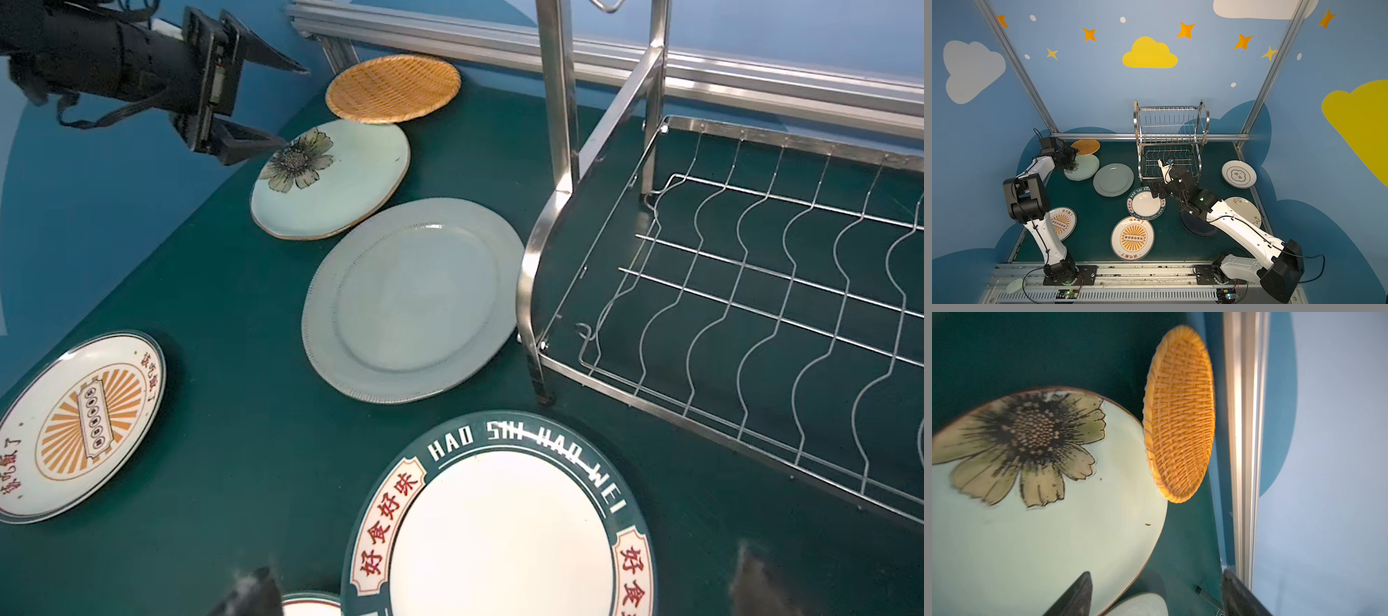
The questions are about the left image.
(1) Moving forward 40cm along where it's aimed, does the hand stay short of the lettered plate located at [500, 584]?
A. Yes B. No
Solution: B
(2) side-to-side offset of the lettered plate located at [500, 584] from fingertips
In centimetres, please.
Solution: 0.6cm to the right
